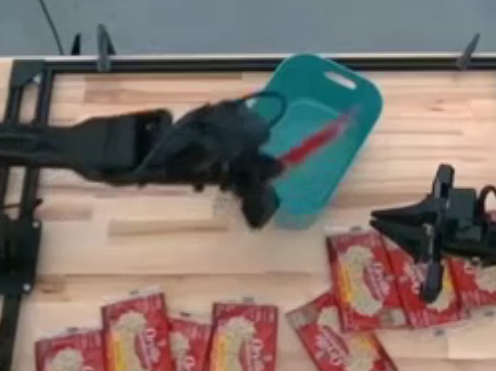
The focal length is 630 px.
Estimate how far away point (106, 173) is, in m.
0.70
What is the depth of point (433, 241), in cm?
80.5
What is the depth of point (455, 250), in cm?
79.3
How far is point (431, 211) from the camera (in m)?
0.81
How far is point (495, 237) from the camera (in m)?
0.78
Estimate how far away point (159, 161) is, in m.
0.71
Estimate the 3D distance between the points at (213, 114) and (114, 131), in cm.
11.4
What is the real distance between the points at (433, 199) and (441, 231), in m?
0.04
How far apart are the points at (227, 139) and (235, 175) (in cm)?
11.2
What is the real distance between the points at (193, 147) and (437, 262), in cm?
32.2
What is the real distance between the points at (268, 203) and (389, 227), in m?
0.16
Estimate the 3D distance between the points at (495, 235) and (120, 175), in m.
0.46
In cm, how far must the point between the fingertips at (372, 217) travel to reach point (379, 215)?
1.2
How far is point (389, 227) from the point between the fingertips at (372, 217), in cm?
3.0
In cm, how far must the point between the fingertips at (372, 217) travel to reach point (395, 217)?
3.2
